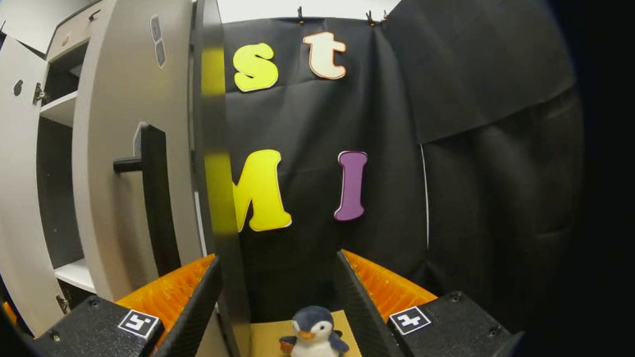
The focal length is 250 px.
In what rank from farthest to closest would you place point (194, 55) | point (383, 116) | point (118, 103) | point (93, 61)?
point (383, 116)
point (194, 55)
point (118, 103)
point (93, 61)

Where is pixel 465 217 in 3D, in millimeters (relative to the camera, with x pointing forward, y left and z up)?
(775, -565, -166)

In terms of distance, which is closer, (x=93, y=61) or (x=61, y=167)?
(x=93, y=61)

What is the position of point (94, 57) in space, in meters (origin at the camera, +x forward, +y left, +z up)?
(0.083, 0.132, 0.087)

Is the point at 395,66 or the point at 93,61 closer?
the point at 93,61

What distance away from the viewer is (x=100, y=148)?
10.3 cm

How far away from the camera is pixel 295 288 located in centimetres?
84.2

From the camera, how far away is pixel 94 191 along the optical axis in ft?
0.311

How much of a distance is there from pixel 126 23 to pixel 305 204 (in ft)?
2.592

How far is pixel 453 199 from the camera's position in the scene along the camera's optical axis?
2.743 ft

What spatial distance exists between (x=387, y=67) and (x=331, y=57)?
263 mm

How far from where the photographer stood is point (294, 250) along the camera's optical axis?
0.841 meters

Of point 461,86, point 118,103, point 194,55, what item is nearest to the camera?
point 118,103

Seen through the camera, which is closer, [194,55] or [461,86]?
[194,55]

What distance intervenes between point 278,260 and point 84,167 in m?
0.806

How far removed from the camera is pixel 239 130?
0.784m

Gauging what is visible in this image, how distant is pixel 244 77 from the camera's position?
0.792m

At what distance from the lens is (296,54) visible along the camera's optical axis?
855 millimetres

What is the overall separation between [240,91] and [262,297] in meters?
0.851

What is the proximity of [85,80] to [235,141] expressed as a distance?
0.713 meters

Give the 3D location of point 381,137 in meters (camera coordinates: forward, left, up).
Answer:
(0.940, -0.258, 0.178)

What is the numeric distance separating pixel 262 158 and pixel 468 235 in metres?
0.823

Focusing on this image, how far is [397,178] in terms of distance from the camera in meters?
0.955
